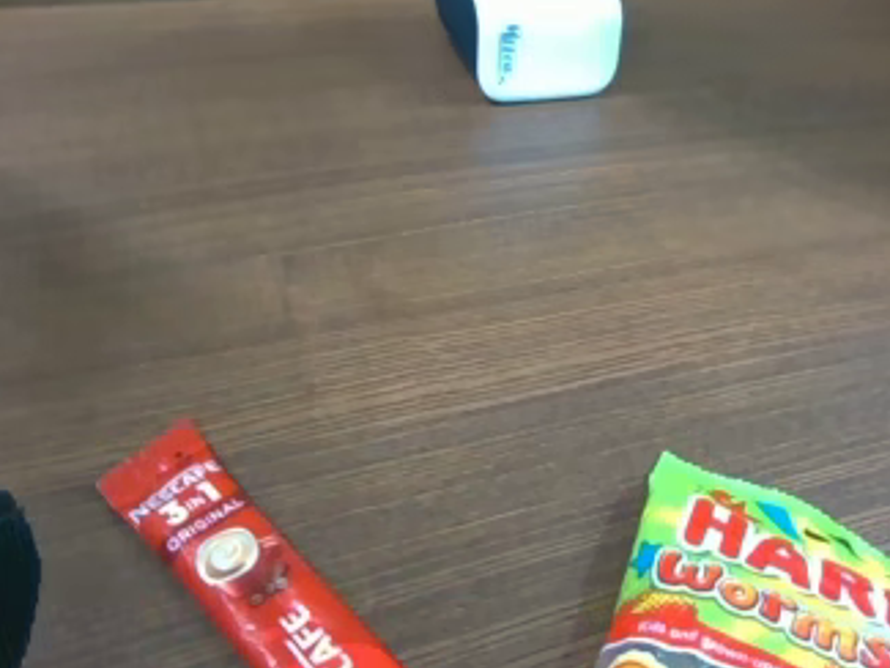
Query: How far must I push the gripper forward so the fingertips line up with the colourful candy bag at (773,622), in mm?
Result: 97 mm
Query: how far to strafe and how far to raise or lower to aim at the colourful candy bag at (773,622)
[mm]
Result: 77 mm to the right and 130 mm down
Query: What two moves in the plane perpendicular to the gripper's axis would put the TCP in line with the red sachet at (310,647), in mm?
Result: 48 mm to the left and 136 mm down
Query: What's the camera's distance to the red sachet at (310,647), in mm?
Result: 239 mm
